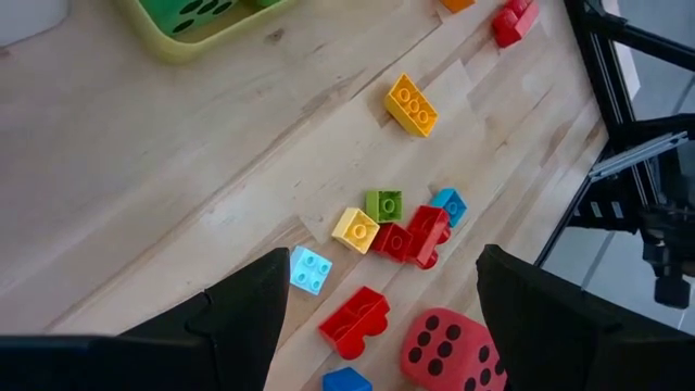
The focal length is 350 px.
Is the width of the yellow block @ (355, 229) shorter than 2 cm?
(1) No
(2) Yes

1

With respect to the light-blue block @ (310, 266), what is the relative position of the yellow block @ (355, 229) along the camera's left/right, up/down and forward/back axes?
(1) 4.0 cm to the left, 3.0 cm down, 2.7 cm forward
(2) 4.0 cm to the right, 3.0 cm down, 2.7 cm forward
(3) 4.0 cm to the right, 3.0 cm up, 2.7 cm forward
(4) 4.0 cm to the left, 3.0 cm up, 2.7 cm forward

3

